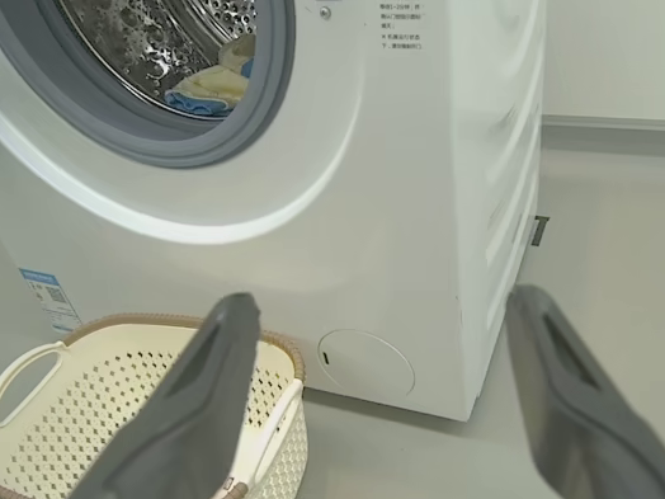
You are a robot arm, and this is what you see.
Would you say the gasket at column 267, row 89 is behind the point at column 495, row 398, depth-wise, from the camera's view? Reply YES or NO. NO
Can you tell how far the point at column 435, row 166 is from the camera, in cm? 47.2 centimetres
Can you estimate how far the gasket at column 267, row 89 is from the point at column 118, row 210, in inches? 10.0 inches
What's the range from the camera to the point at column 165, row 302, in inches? 28.8 inches
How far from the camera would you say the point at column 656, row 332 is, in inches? 29.0 inches
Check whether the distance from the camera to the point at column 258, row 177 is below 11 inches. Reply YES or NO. NO
